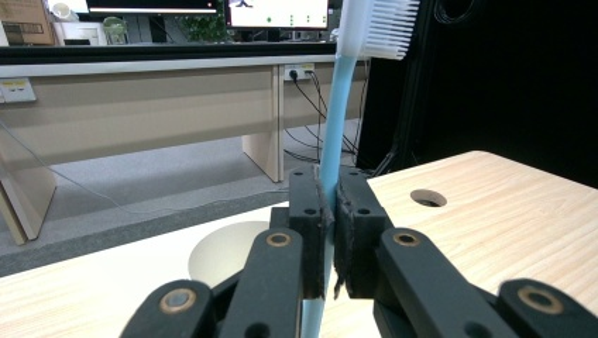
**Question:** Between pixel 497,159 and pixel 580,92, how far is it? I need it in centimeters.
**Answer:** 63.7 cm

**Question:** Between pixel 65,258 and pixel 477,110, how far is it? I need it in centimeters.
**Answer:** 175.4 cm

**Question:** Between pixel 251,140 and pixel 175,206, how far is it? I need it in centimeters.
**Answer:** 67.9 cm

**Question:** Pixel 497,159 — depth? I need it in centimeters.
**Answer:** 56.8 cm

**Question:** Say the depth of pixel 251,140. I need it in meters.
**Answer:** 2.059 m

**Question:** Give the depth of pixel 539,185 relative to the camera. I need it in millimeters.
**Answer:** 477 mm

